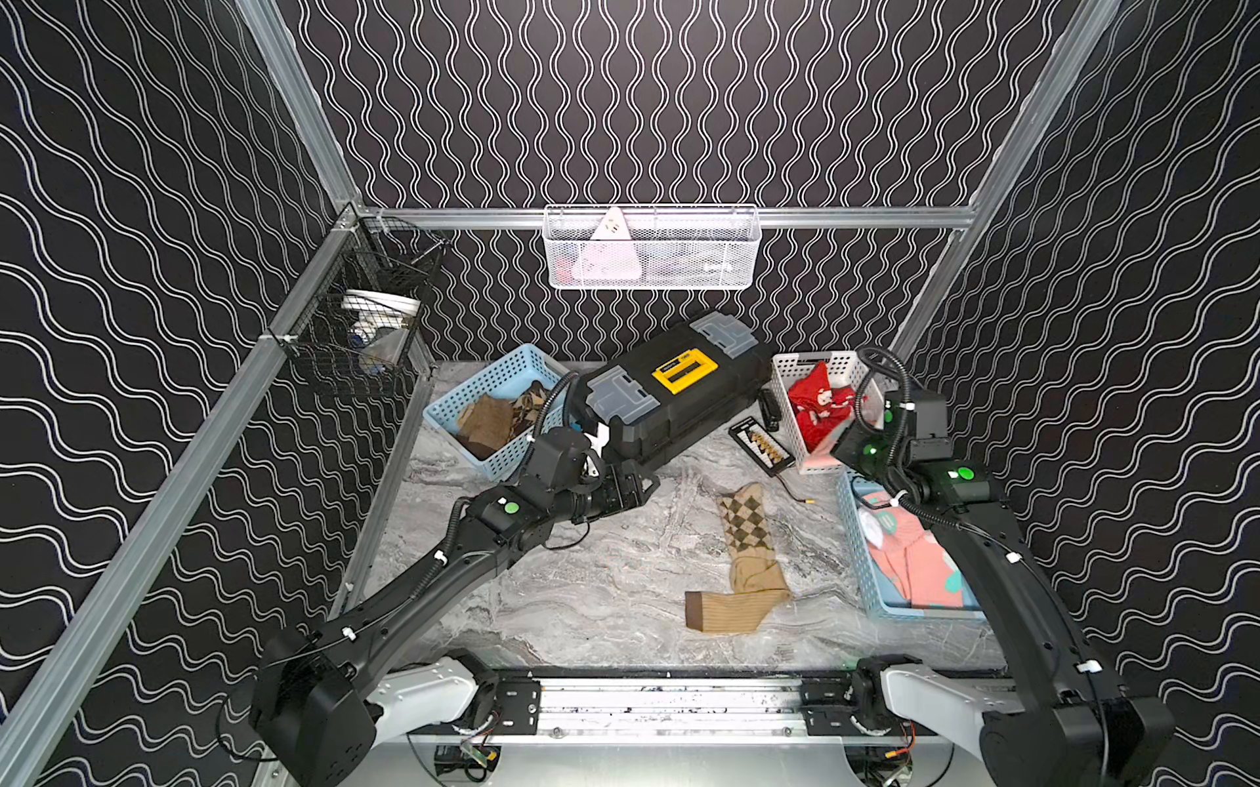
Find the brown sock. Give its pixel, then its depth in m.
(484, 428), 0.999 m
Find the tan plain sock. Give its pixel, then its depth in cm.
(760, 584), 87.6 cm
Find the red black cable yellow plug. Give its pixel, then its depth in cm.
(803, 501), 98.5 cm
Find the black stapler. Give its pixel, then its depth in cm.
(769, 408), 111.0 cm
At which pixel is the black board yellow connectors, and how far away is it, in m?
(760, 444), 1.059 m
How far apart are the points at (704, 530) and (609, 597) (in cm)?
22.1
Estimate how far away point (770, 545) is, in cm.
93.0
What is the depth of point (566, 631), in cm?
83.5
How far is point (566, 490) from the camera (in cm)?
60.9
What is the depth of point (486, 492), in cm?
59.0
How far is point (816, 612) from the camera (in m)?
0.858
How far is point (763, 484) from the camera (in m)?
1.013
